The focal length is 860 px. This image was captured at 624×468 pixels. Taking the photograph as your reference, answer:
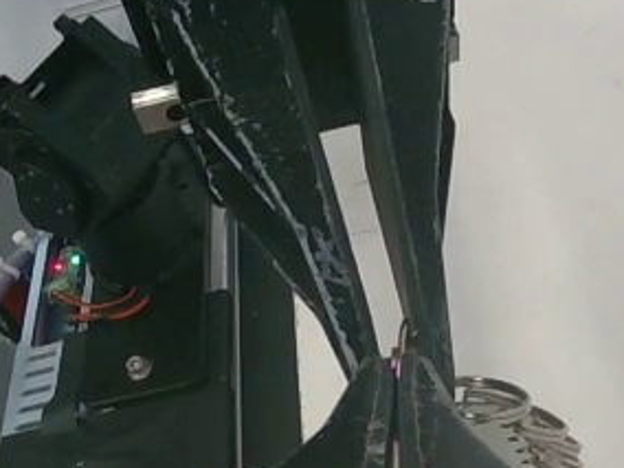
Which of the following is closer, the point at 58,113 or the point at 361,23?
the point at 361,23

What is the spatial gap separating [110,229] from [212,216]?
0.262ft

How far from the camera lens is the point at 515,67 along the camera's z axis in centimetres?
56.0

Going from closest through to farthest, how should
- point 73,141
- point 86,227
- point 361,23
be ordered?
point 361,23
point 73,141
point 86,227

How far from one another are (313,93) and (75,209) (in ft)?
0.922

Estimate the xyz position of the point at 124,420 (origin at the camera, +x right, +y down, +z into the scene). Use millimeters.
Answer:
(-97, 97, 453)

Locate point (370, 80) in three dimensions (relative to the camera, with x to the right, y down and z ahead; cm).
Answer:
(1.1, -2.8, 15.6)

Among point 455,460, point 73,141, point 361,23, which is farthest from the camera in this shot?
point 73,141

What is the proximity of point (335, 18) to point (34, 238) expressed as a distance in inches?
17.71

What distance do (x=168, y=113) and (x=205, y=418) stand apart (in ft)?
0.873

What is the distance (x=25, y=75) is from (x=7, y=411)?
18.8cm

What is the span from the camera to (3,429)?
47.3 cm

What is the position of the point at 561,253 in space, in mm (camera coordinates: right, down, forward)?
(134, 11, 451)

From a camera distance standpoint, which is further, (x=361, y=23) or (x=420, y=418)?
(x=361, y=23)

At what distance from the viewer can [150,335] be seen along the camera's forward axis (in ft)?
1.575

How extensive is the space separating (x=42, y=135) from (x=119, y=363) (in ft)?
0.445

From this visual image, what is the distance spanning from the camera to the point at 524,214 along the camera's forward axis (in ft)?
1.562

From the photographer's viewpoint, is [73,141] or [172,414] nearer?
[73,141]

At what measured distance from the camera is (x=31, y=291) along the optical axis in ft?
1.782

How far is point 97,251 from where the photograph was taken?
0.477 meters

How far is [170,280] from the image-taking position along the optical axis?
0.502 meters

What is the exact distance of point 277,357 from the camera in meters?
0.462

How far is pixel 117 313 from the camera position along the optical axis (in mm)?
496
